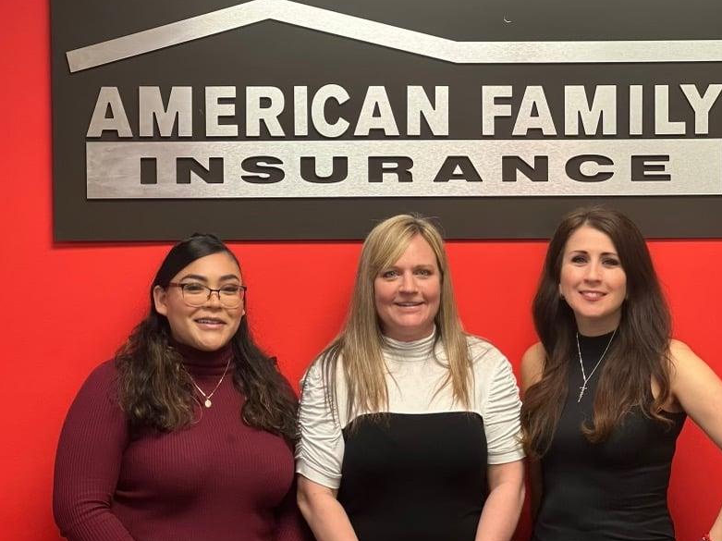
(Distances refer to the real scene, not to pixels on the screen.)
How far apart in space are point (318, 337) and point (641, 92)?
130cm

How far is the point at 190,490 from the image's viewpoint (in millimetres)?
2070

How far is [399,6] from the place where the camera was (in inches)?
101

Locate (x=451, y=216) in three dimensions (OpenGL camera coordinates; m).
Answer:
(0.29, 0.17, -2.57)

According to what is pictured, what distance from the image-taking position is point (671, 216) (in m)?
2.56

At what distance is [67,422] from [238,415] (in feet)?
1.45

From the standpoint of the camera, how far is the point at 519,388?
96.3 inches

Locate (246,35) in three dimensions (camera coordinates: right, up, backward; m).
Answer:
(-0.37, 0.75, -2.58)

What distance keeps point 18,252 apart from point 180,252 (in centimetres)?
71

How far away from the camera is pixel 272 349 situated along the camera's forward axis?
2.62m

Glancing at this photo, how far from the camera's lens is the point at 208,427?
2.15m

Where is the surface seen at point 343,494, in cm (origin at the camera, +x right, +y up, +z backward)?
(-5, -61, -217)

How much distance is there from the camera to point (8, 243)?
8.55 feet

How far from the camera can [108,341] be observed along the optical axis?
261 centimetres

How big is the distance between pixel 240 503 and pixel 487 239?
1.12 m

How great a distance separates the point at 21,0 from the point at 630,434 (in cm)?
228

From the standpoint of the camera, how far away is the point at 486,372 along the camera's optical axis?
2207mm

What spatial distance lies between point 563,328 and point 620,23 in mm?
1015

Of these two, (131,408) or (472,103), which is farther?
(472,103)

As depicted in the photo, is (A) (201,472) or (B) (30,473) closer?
(A) (201,472)

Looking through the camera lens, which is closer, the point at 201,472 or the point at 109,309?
the point at 201,472
